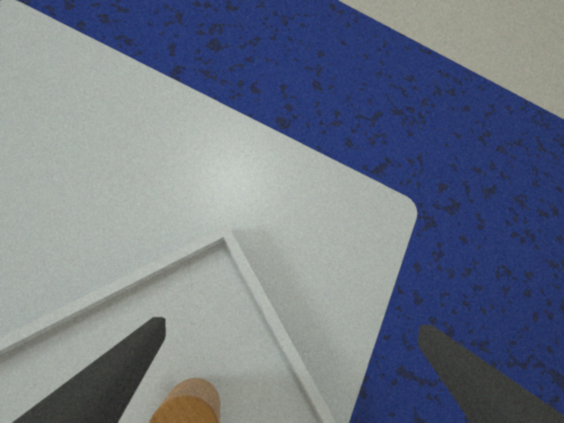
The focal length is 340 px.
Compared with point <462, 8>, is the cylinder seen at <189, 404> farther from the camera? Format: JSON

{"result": false}

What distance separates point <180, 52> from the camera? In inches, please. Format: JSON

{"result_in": 10.4}

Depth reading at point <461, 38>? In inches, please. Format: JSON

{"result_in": 64.7}

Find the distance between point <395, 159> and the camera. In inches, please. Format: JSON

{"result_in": 10.5}

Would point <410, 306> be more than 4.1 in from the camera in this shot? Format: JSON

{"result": true}

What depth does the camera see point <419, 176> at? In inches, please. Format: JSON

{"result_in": 10.5}

